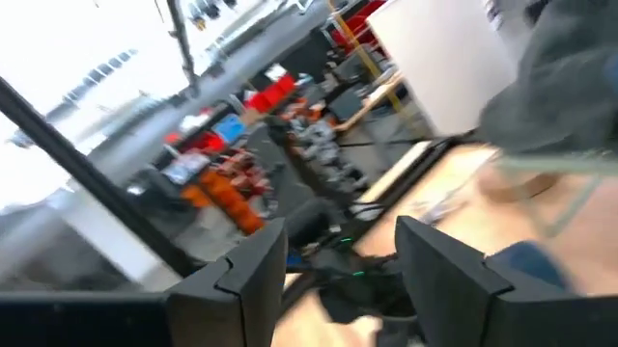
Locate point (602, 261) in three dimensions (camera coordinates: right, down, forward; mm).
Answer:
(375, 111, 398)

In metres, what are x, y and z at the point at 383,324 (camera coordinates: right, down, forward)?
(0.096, 0.196, 0.409)

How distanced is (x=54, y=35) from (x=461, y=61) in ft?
12.408

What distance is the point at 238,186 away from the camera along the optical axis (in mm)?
2486

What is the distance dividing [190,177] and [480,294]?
2792mm

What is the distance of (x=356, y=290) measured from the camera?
36.0 cm

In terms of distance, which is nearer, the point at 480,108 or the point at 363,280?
the point at 363,280

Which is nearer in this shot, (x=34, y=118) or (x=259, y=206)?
(x=34, y=118)

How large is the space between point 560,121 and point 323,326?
1.828 ft

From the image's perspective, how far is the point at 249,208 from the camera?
8.606ft

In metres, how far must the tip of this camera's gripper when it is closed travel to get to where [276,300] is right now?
0.034

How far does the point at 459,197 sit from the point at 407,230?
674 mm

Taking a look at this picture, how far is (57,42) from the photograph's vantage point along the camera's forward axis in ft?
9.827

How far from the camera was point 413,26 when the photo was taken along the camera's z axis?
46.5cm

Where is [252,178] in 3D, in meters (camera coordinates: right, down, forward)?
(-0.447, 0.028, 2.409)

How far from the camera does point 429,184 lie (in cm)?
82.8

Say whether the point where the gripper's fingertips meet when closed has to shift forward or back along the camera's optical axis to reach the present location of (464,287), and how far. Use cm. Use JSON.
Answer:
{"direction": "back", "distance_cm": 4.3}

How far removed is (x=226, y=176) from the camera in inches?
96.60

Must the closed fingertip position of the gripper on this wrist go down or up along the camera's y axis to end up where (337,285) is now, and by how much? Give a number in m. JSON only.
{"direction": "down", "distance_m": 0.110}

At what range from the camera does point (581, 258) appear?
1.367 ft

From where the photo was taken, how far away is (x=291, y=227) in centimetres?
43.2

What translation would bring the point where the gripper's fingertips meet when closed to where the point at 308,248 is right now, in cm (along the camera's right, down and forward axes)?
(-1.3, 8.1, 31.7)

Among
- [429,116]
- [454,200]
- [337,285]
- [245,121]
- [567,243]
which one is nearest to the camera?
[337,285]

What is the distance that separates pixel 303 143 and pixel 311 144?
0.062 metres

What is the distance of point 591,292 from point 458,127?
0.288m

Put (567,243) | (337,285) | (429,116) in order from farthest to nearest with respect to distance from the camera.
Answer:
1. (429,116)
2. (567,243)
3. (337,285)

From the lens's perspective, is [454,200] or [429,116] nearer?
[429,116]
